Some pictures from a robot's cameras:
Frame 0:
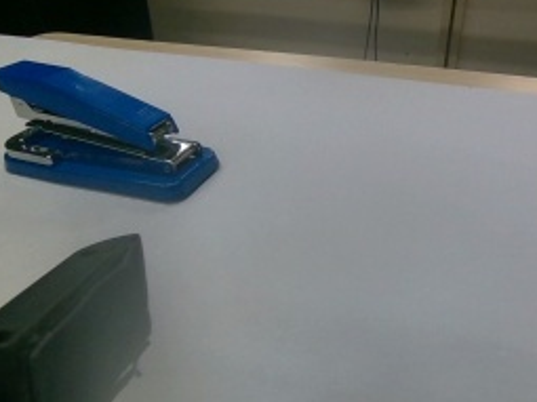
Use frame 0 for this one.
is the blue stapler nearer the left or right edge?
left
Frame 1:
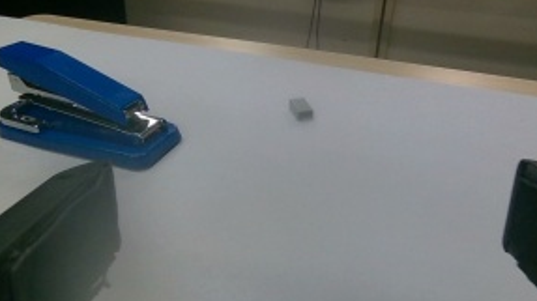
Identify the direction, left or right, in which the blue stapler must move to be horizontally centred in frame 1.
right
